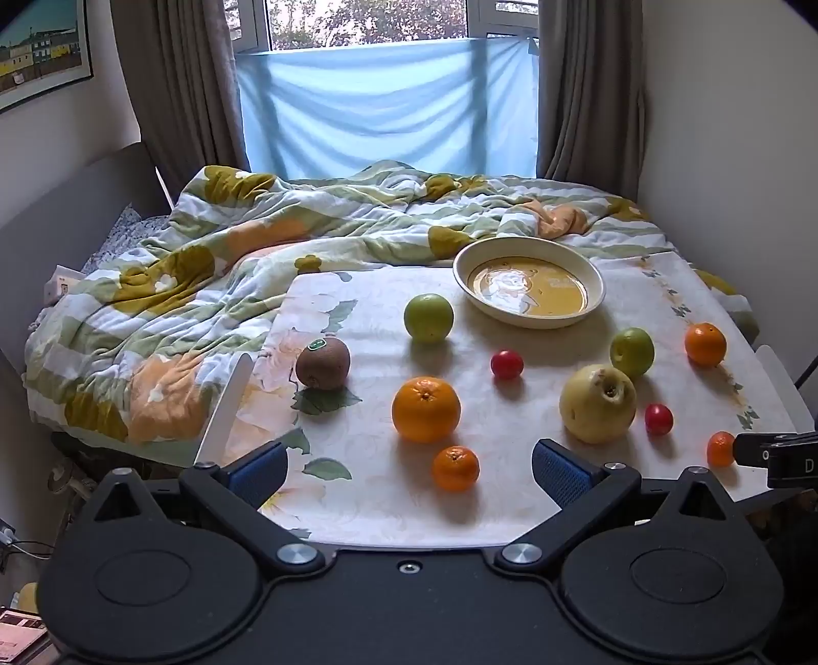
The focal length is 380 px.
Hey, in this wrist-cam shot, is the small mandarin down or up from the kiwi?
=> down
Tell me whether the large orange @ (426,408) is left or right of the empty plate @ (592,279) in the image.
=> left
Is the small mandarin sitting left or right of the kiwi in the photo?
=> right
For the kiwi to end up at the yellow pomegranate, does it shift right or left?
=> right
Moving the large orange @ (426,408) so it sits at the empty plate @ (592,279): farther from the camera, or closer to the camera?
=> farther
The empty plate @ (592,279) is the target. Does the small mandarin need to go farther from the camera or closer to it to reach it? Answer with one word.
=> farther
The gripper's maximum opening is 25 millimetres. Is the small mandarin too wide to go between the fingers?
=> yes
